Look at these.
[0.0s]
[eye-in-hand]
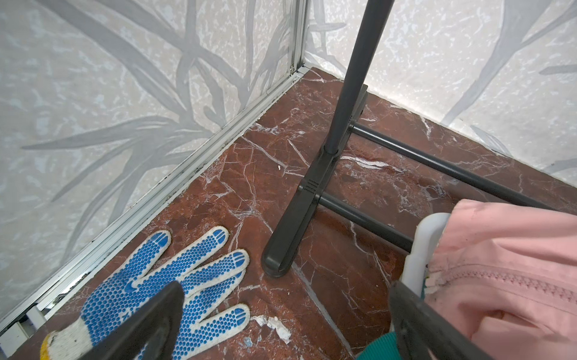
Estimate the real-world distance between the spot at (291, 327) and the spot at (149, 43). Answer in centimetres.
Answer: About 37.3 centimetres, straight-line.
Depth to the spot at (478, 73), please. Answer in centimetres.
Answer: Roughly 37.5 centimetres from the viewpoint.
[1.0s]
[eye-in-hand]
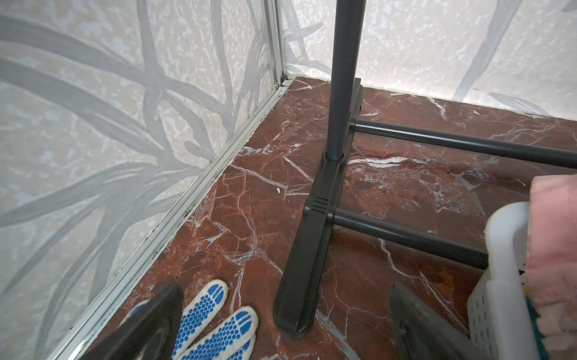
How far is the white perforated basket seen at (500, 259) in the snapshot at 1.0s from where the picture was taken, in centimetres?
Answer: It's roughly 12.3 centimetres from the lens.
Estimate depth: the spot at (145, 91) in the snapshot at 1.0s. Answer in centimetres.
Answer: The camera is 26.4 centimetres from the spot at (145, 91) in the snapshot at 1.0s.
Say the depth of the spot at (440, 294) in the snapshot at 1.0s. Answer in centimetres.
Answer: 20.3 centimetres, roughly.
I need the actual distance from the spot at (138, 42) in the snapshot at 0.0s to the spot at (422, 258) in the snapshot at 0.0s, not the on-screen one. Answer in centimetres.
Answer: Roughly 38.4 centimetres in a straight line.
